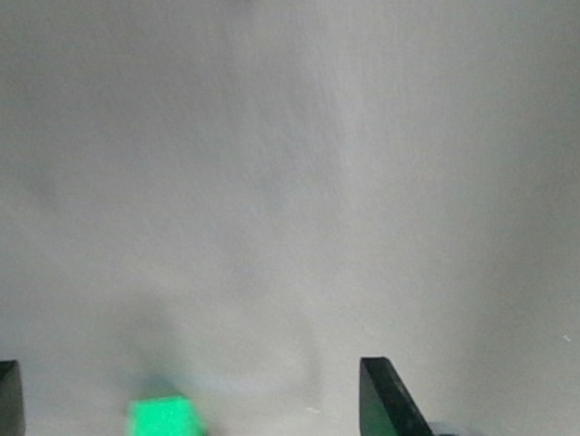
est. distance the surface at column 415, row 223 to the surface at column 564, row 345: 14.7 centimetres
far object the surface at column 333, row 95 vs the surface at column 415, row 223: The surface at column 415, row 223
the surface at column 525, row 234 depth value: 27.5 centimetres
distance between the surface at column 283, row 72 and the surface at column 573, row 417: 34.1 centimetres
